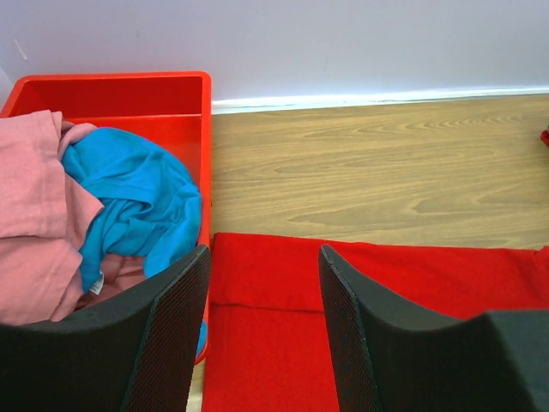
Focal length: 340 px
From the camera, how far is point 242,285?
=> 42.0 centimetres
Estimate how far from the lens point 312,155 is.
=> 55.6 centimetres
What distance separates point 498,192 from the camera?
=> 53.3 centimetres
